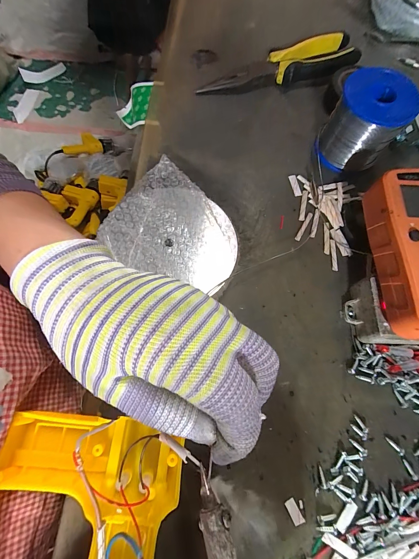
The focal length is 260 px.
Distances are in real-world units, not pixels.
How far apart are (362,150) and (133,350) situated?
27.8 cm

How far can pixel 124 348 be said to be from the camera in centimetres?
11.0

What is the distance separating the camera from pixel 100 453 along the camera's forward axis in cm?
18.2

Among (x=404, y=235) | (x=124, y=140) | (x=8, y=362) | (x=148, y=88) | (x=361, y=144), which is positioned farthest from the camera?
(x=124, y=140)

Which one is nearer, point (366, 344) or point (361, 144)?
point (366, 344)

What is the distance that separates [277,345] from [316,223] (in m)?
0.13

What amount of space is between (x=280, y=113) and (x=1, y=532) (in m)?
0.44

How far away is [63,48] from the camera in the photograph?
4.469 ft

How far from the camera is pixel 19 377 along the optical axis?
0.524 ft

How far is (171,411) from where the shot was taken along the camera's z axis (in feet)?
0.41

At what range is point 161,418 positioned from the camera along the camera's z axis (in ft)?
0.41

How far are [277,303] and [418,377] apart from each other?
5.04 inches

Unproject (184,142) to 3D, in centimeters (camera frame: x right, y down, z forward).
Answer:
(-2.7, -14.6, 27.6)

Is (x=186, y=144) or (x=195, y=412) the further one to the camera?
(x=186, y=144)

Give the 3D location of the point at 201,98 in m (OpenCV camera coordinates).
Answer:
(-0.009, -0.205, 0.294)

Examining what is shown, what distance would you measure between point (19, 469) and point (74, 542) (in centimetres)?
6.2

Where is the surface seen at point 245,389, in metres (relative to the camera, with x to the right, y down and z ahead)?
(0.015, 0.047, 0.111)

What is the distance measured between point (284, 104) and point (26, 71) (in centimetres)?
154.0

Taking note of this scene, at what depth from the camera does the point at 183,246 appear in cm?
22.3

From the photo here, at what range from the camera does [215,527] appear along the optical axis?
11.6 centimetres

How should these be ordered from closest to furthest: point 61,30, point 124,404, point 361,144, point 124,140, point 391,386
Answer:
point 124,404, point 391,386, point 361,144, point 124,140, point 61,30

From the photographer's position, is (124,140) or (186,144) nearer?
(186,144)

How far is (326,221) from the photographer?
25.9 cm
